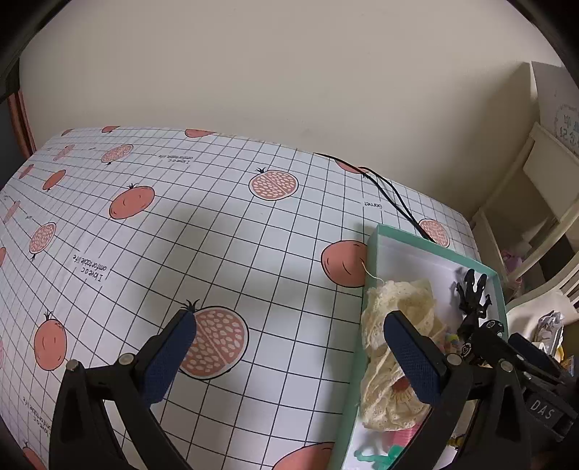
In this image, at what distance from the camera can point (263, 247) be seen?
0.763 ft

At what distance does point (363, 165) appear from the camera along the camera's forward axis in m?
0.419

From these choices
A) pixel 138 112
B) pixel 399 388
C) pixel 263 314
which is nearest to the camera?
pixel 399 388

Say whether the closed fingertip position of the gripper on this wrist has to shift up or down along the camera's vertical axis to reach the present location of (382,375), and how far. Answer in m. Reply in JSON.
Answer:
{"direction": "down", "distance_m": 0.050}

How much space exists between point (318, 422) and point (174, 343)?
0.455 ft

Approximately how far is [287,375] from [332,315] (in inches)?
2.74

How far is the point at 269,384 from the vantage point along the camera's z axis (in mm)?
156

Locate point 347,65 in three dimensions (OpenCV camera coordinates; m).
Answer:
(0.101, -0.316, 0.277)

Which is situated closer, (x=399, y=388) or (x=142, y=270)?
(x=399, y=388)

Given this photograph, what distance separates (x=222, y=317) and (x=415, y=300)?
16.7 centimetres

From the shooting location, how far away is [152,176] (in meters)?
0.273

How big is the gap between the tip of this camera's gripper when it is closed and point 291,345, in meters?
0.068

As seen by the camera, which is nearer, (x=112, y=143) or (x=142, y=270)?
(x=142, y=270)

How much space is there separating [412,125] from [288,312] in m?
0.394

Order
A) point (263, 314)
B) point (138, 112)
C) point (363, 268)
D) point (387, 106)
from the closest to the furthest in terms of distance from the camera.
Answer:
1. point (263, 314)
2. point (363, 268)
3. point (387, 106)
4. point (138, 112)

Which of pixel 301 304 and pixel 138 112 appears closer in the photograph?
pixel 301 304

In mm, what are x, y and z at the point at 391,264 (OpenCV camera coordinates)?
(120, 18, 241)

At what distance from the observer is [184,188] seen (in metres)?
0.267

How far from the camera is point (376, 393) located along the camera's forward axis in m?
0.119

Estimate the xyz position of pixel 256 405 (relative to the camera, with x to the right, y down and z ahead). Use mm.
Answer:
(-26, 124, 143)

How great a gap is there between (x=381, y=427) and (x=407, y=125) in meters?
0.453

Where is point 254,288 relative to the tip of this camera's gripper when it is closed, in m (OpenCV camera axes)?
(-0.031, 0.002, 0.074)

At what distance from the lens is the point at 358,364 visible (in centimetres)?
16.0

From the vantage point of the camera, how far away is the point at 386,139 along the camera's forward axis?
0.365 metres

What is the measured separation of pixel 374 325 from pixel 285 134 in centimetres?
40.0

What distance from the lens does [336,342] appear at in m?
0.185

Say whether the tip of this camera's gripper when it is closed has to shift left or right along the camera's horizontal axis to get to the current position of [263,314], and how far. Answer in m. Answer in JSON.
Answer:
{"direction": "left", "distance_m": 0.022}
